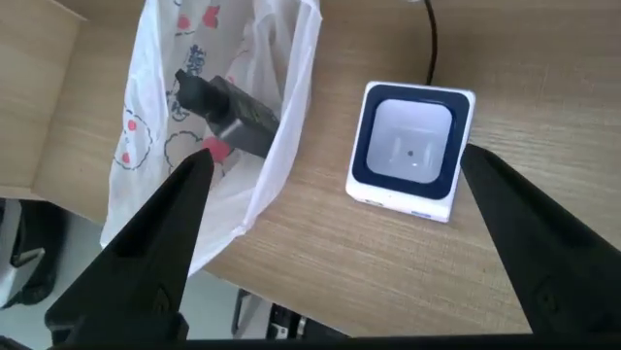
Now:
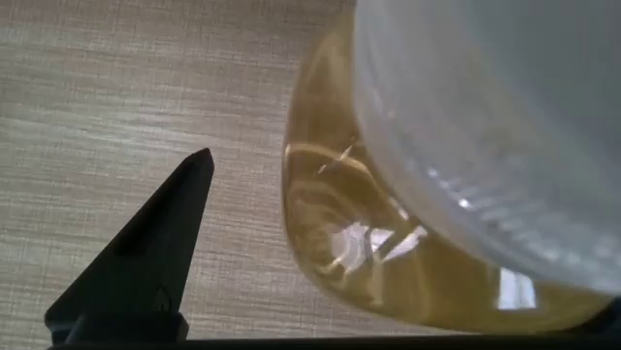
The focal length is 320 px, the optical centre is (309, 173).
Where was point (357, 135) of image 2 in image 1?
out of view
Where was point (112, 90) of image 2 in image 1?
[597, 158]
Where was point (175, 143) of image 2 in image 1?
out of view
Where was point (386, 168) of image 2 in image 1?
out of view
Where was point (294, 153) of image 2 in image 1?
out of view
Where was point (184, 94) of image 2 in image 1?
out of view
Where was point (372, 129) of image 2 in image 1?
out of view
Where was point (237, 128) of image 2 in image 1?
out of view
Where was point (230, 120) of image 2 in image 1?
out of view
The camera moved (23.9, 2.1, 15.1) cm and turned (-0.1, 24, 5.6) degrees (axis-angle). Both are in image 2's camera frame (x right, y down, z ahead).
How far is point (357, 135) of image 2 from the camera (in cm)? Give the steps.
Same point in image 1: out of view, so can't triangulate
Depth ≈ 19.7 cm
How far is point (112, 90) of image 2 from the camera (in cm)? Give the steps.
Same point in image 1: (597, 158)
Lens distortion: small
Corrected for the turn = (597, 158) rotated by (0.1, -24, -5.6) degrees = (411, 145)
Parallax in x = 411 - 112 = 299 px
Pixels from centre = 411 - 309 = 102 px
Depth = (focal length * move right - pixels from centre * move ahead) / parallax = (320 * 23.9 - 102 * 15.1) / 299 = (7648 - 1540.2) / 299 = 6107.8 / 299 = 20.4 cm
